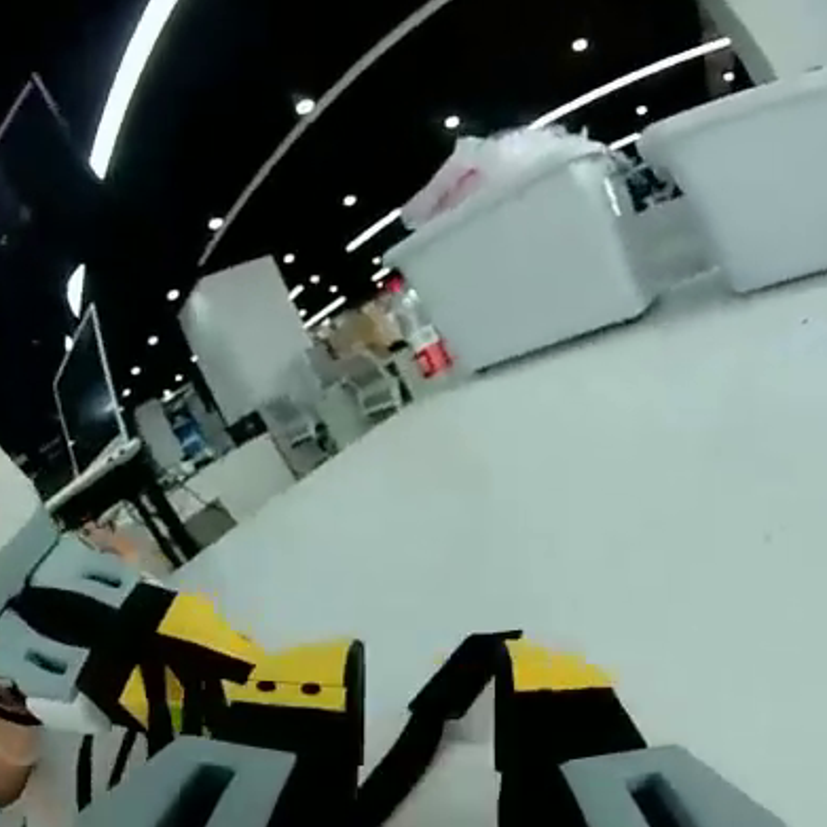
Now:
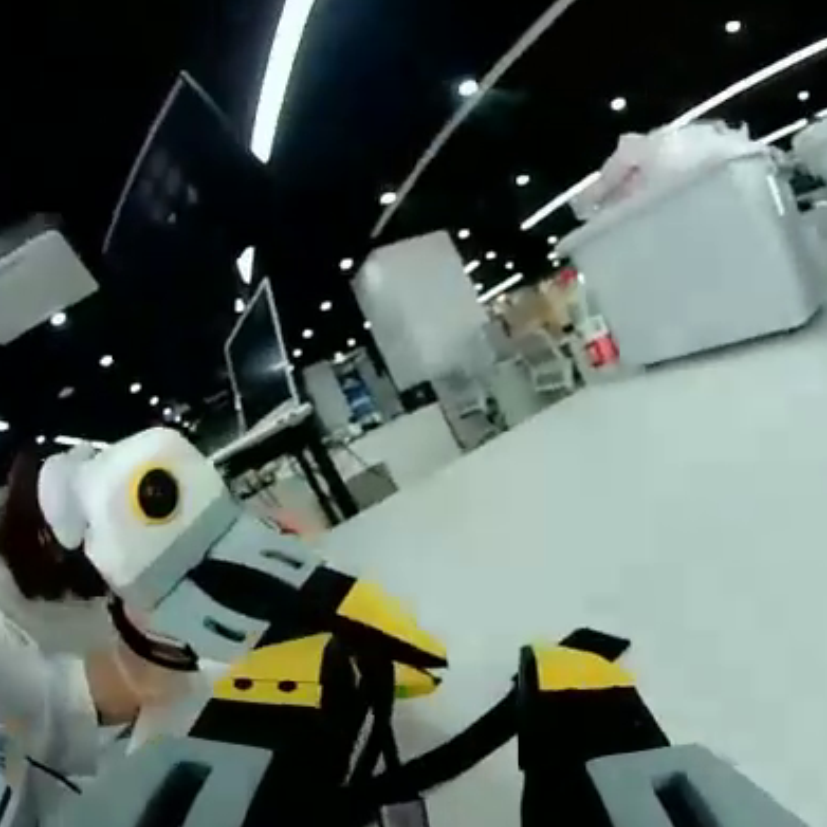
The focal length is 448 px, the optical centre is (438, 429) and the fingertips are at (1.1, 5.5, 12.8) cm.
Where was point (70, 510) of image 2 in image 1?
out of view
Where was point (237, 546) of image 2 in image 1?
[58, 570]
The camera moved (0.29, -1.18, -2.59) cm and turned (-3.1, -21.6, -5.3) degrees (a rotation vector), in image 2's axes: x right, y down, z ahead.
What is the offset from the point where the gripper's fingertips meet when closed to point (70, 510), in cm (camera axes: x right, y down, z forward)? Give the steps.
Same point in image 1: out of view, so can't triangulate
Depth ~ 14.8 cm
Right of the camera ~ -16.5 cm
Down from the camera ~ 3.6 cm
Offset = (right, down, depth) - fingertips = (-16.5, 3.6, 14.8) - (1.1, 5.5, 12.8) = (-17.6, -1.9, 2.0) cm
Would the fingertips close on that exact spot? no
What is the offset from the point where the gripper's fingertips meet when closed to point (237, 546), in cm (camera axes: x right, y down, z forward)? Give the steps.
Same point in image 1: (58, 570)
Lens distortion: too large to triangulate
Depth ~ 19.4 cm
Right of the camera ~ -9.6 cm
Down from the camera ~ 5.6 cm
Offset = (right, down, depth) - fingertips = (-9.6, 5.6, 19.4) - (1.1, 5.5, 12.8) = (-10.7, 0.1, 6.6) cm
Would the fingertips close on that exact spot? no
